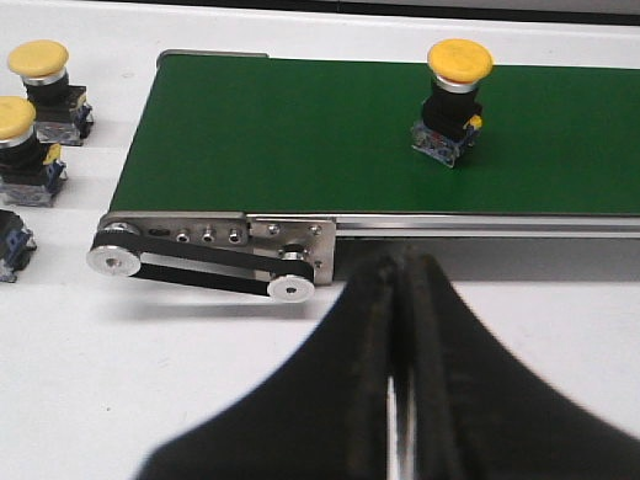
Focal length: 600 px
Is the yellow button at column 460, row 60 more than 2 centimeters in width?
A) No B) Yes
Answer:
B
